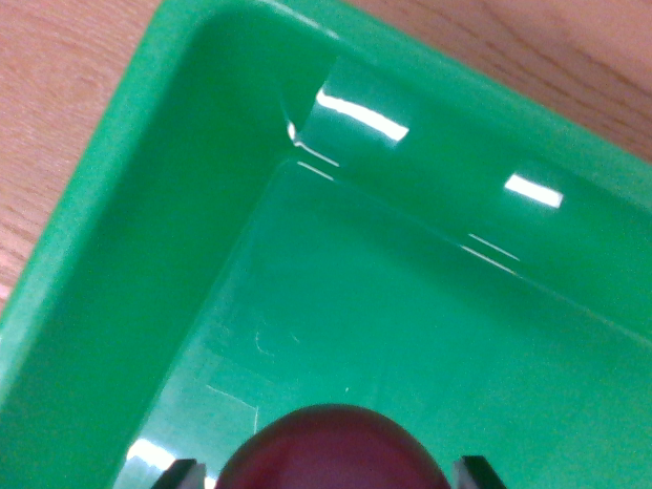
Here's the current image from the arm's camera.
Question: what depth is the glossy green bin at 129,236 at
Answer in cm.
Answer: That's 18.6 cm.

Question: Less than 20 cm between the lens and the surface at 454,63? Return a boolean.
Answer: true

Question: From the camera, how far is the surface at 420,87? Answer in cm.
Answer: 16.4 cm from the camera.

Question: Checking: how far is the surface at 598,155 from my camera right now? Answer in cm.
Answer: The surface at 598,155 sits about 16.3 cm away.

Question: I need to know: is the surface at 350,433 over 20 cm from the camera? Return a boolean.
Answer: false

